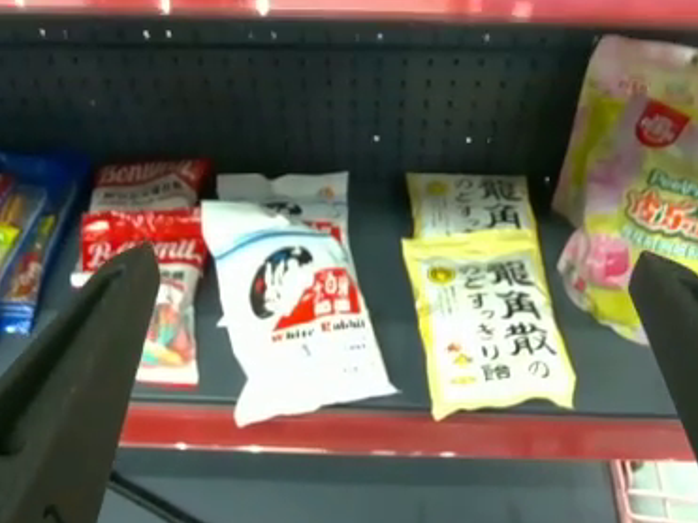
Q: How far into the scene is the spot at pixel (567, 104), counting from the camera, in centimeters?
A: 52.8 centimeters or so.
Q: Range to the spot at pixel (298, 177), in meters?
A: Approximately 0.552 meters.
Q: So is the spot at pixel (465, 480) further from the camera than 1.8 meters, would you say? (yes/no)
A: No
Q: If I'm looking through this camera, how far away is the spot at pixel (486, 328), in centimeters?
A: 46.6 centimeters from the camera.
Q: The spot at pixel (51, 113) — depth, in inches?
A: I'd estimate 21.6 inches.
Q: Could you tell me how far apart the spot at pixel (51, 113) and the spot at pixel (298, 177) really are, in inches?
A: 8.7 inches
